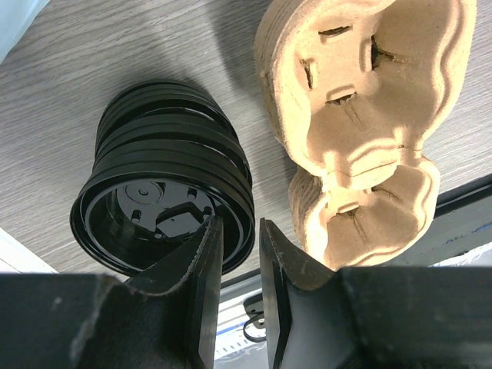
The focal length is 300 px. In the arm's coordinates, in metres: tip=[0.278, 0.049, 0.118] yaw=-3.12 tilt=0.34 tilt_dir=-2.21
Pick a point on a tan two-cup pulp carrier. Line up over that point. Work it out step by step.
Tan two-cup pulp carrier: at (363, 76)
Spot straight below the gripper: (237, 214)
Error right in the picture ≈ 0.097 m
Error up in the picture ≈ 0.047 m
Picture right, in the arm's axes = (cos(yaw), sin(yaw)) = (cos(-3.12), sin(-3.12)) = (-1.000, -0.022)
Picture up, in the arm's axes = (-sin(yaw), cos(yaw)) = (0.022, -1.000)
Move = error right · picture right + error up · picture up = 0.097 · (-1.000, -0.022) + 0.047 · (0.022, -1.000) = (-0.096, -0.049) m
New position = tip + move = (0.278, 0.049) + (-0.096, -0.049) = (0.182, 0.000) m
Length of the move = √((-0.096)² + (-0.049)²) = 0.108 m
Already lined up (within 0.02 m)? 0.108 ≥ 0.02, so no
